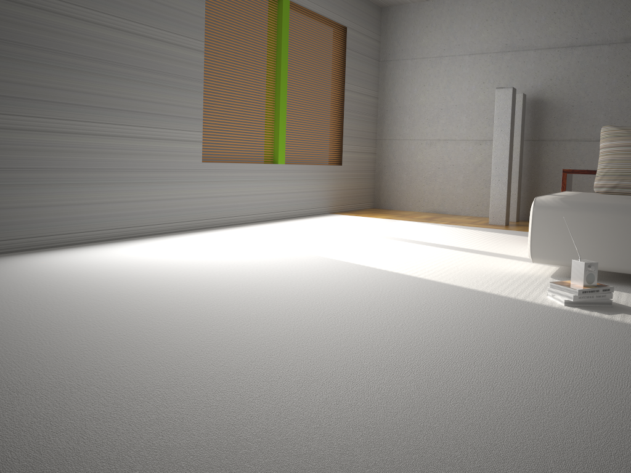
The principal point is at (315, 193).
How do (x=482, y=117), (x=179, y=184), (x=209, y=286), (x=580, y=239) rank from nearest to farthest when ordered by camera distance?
(x=209, y=286) → (x=580, y=239) → (x=179, y=184) → (x=482, y=117)

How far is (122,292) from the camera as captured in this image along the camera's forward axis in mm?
2828

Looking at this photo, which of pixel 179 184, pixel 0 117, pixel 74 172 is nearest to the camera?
pixel 0 117

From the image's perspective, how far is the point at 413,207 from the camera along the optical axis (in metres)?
8.32

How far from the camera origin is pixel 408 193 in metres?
8.35

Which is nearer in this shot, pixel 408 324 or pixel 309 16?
pixel 408 324

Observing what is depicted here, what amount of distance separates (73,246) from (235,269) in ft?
4.97

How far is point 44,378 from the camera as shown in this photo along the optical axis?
5.64 ft

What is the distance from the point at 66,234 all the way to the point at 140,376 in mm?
2769

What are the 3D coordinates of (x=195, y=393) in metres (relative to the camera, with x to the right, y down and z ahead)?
(-0.36, 0.61, 1.64)

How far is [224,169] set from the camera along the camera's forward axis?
222 inches

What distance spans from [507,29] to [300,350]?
6714 mm

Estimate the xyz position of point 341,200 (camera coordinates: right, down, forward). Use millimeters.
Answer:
(373, 107, 7763)

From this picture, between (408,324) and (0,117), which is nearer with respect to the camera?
(408,324)

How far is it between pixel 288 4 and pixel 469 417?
5.69 meters

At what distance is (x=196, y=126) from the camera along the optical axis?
526 cm

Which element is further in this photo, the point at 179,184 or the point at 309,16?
the point at 309,16

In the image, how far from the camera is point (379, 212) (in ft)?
25.9

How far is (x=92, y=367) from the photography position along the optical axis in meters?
1.82

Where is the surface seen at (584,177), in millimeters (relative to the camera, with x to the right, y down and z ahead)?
(3478, -197, 7045)

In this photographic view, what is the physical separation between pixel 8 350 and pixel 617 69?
283 inches

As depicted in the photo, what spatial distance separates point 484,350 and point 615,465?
0.80 metres

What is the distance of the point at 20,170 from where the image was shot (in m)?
3.83
